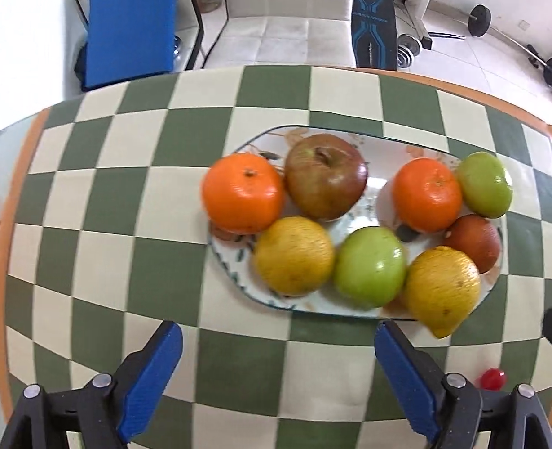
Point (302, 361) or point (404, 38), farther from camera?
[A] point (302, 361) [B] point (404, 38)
[B] point (404, 38)
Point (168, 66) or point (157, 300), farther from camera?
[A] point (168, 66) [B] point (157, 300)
[A] point (168, 66)
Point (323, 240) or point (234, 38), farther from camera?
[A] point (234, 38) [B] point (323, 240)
[A] point (234, 38)
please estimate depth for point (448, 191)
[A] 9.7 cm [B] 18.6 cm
[B] 18.6 cm
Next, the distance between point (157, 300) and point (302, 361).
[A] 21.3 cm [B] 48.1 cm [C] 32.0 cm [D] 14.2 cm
[D] 14.2 cm
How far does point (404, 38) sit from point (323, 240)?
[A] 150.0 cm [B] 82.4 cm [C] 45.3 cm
[A] 150.0 cm
